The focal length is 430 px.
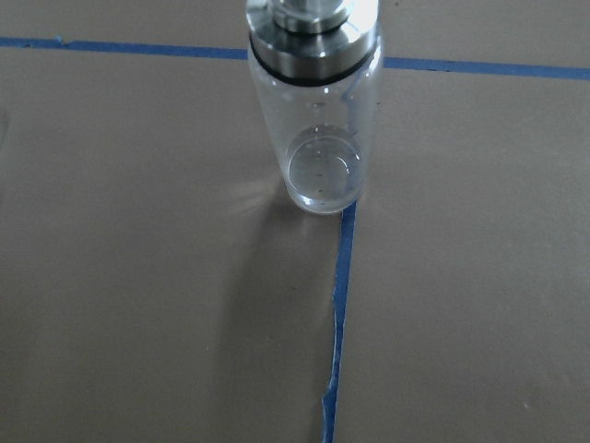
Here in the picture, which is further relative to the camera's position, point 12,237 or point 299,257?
point 12,237

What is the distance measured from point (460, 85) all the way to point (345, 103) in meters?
0.19

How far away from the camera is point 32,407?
289mm

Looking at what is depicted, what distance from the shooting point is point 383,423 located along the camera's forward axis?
10.61 inches

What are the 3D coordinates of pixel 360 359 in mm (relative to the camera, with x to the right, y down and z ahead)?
(43, 92, 281)

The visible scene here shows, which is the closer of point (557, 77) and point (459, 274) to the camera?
point (459, 274)

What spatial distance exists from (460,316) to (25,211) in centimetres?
33.1

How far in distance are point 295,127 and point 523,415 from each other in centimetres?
22.6

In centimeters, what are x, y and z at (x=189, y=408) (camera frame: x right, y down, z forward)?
(-7.0, 12.4, 28.1)

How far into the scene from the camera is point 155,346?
294 mm

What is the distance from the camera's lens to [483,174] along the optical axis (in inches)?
12.22

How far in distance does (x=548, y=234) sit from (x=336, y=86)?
0.21 m

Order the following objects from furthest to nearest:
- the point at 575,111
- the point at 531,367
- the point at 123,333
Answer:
the point at 575,111 > the point at 123,333 > the point at 531,367

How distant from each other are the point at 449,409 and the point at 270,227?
0.551ft

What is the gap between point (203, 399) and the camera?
0.28 m

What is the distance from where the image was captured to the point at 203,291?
302mm

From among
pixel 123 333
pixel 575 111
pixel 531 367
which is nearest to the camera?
pixel 531 367

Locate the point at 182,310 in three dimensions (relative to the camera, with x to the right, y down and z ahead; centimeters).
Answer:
(-8.0, 6.4, 30.0)

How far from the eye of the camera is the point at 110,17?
14.91 inches

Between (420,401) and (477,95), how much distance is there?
8.97 inches

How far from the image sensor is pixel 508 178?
1.011 feet

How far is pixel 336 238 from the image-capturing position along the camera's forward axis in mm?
306

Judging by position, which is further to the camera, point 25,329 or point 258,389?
point 25,329
